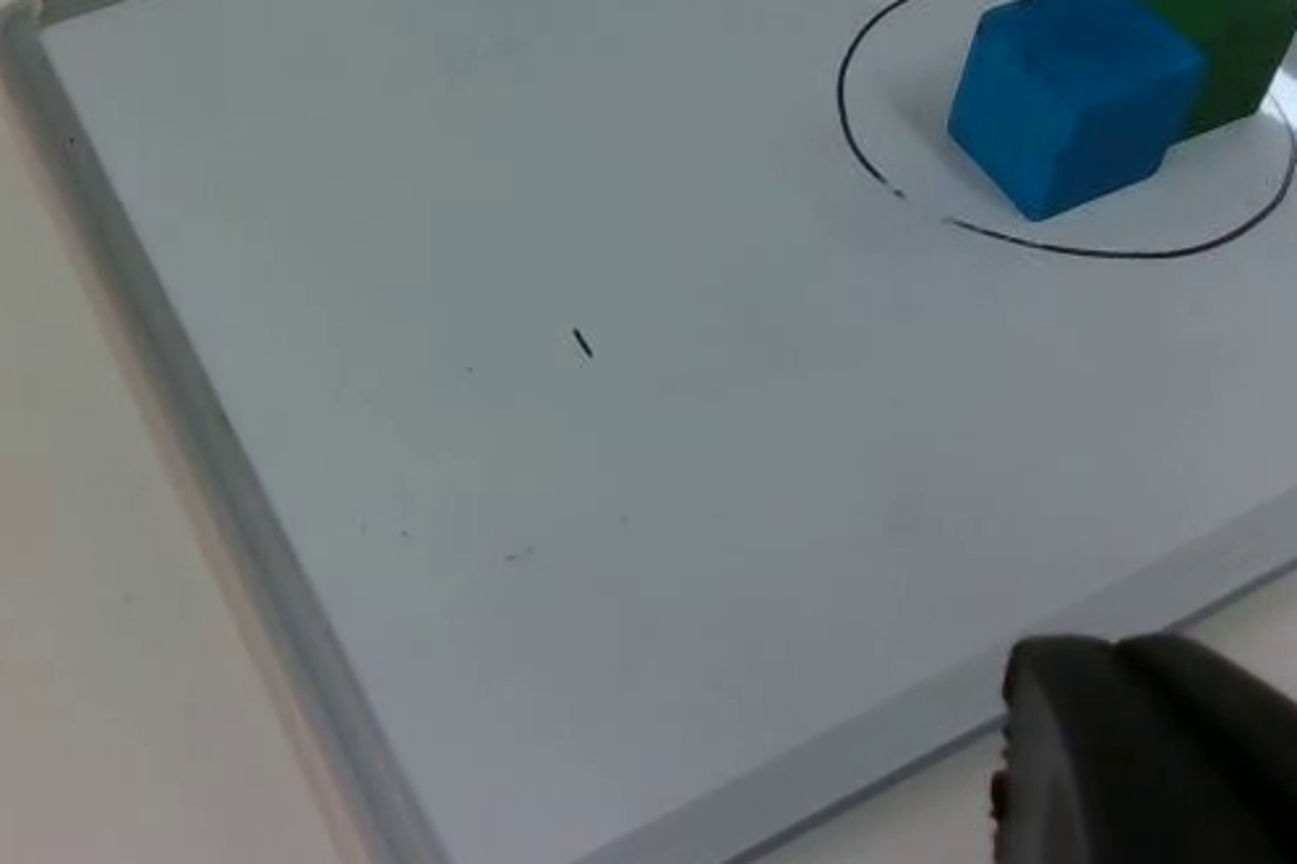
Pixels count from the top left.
- The blue cube — how wide is it in reality in centimetres? Roughly is fine.
- 8 centimetres
- How far is the blue cube from where the picture was taken in centimetres? Roughly is fine.
- 48 centimetres
- Report the depth value at the black circle at [1008, 238]. Measure in centimetres. Roughly is fine.
- 51 centimetres
